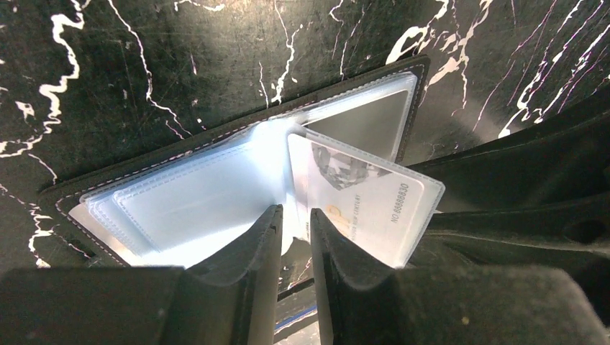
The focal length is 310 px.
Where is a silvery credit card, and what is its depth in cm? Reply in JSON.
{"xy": [375, 198], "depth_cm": 12.2}
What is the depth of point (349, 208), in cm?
13.6
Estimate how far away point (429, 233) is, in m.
0.131
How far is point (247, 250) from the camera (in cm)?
9.1
